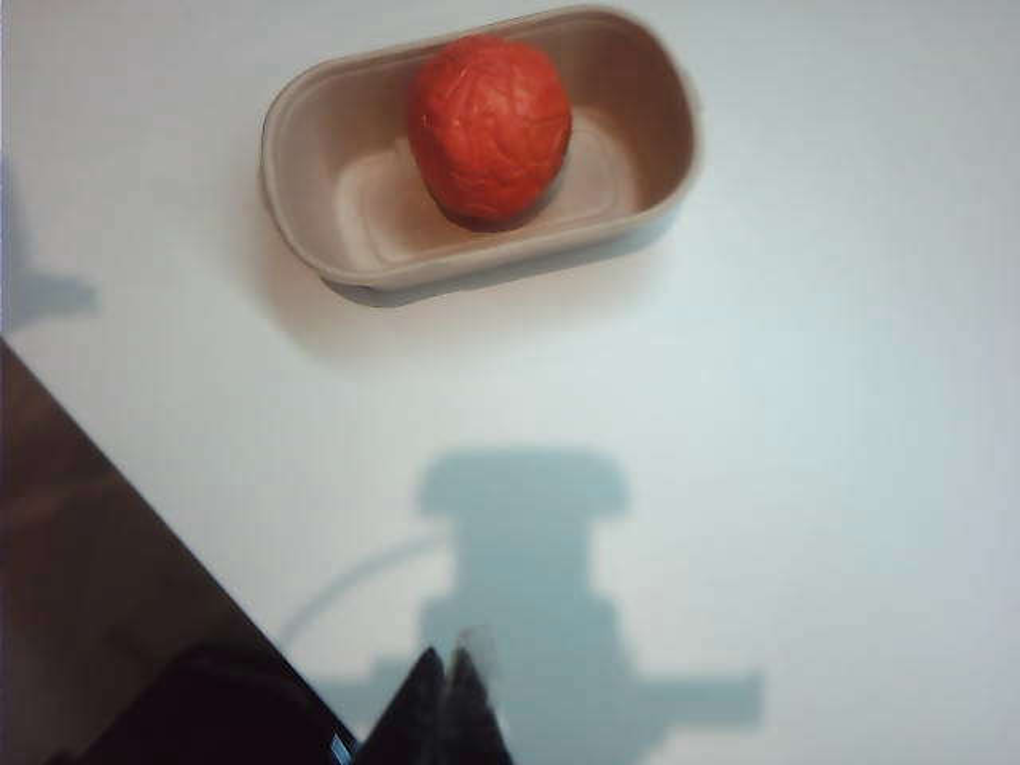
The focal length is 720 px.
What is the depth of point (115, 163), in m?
0.376
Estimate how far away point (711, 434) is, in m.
0.334
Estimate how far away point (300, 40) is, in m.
0.394
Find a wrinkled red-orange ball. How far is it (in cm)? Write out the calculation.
Position in the image: (486, 104)
Opposite edges: (408, 128), (569, 128)
Span in pixels = 569 - 408 = 161 px
True span ≈ 7.0 cm
Distance = focal length * true span / span in pixels = 720 * 7.0 / 161 = 31.3 cm
